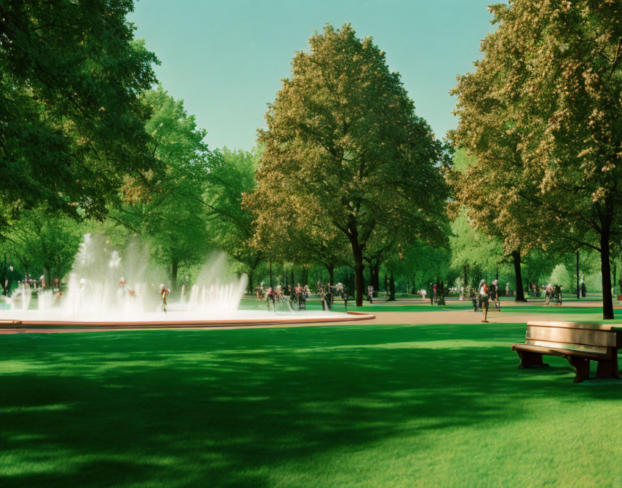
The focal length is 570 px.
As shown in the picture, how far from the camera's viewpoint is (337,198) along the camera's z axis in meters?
35.7

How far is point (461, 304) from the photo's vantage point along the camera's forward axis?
155 feet

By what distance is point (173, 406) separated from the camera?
7152 millimetres

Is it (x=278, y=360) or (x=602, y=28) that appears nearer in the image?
(x=278, y=360)

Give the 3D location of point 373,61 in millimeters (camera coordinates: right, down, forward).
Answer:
(4218, -12418, 38844)

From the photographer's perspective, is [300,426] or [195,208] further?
[195,208]

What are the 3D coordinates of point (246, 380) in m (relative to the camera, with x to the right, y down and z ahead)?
(-1.03, 2.18, 9.09)

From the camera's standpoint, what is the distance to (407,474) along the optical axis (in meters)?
4.62

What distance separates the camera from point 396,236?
124 ft

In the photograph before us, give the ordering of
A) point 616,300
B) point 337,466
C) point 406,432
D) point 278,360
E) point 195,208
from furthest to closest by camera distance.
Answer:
point 616,300 → point 195,208 → point 278,360 → point 406,432 → point 337,466

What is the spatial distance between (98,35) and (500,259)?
4120cm

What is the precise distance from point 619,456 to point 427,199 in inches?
1301

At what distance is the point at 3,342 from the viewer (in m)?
15.2

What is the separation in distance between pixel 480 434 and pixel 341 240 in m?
42.4

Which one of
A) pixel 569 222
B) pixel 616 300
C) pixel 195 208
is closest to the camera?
pixel 569 222

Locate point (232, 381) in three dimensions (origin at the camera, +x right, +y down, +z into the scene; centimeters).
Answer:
(-123, 217, 903)

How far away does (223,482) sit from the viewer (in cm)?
443

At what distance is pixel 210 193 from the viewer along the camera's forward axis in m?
50.0

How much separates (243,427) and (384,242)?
143 ft

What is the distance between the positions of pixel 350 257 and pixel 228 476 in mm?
50719

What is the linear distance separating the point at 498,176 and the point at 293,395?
21.7 meters

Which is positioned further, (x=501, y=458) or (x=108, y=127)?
(x=108, y=127)

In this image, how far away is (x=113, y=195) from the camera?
1967 centimetres
